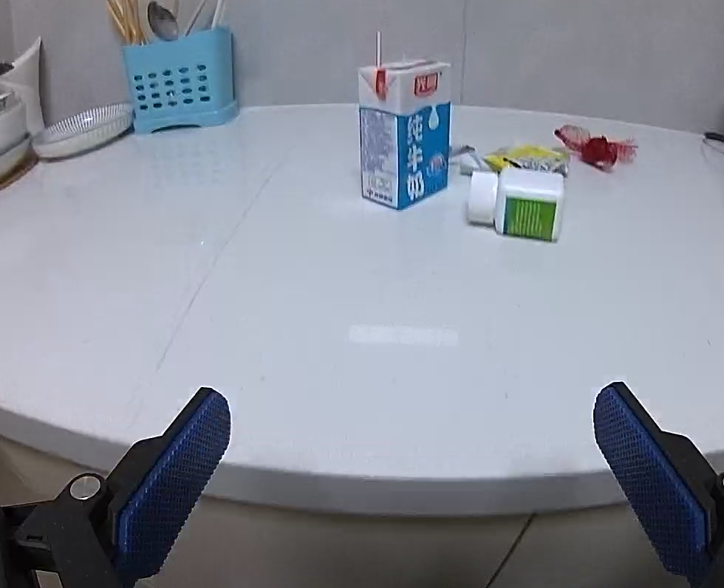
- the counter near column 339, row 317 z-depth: 9.9 in
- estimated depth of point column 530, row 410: 7.6 in
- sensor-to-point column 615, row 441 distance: 3.6 in
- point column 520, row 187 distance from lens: 11.4 in
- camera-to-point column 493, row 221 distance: 12.4 in
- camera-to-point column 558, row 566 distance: 11.6 in
